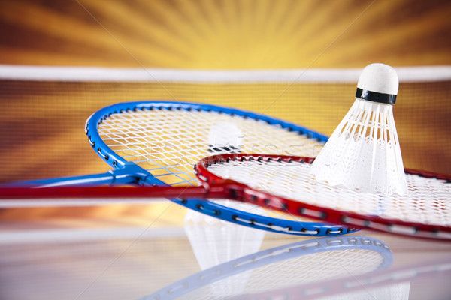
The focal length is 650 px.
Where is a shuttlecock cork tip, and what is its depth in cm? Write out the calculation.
Position in the image: (378, 84)
Edges: (357, 82), (398, 85)
Size in the image = sqrt((398 - 357)^2 + (85 - 82)^2) = 41 px
Physical size ≈ 2.5 cm
Depth = focal length * physical size / size in the image = 650 * 2.5 / 41 = 39.6 cm
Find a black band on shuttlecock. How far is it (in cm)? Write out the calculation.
Position in the image: (375, 96)
Edges: (355, 92), (395, 100)
Size in the image = sqrt((395 - 355)^2 + (100 - 92)^2) = 41 px
Physical size ≈ 2.4 cm
Depth = focal length * physical size / size in the image = 650 * 2.4 / 41 = 38.0 cm
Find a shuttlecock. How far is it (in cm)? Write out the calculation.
Position in the image: (366, 139)
Edges: (355, 187), (382, 64)
Size in the image = sqrt((382 - 355)^2 + (187 - 64)^2) = 126 px
Physical size ≈ 8.0 cm
Depth = focal length * physical size / size in the image = 650 * 8.0 / 126 = 41.3 cm
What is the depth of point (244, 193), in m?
0.344
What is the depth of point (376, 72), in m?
0.381
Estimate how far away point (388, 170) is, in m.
0.407
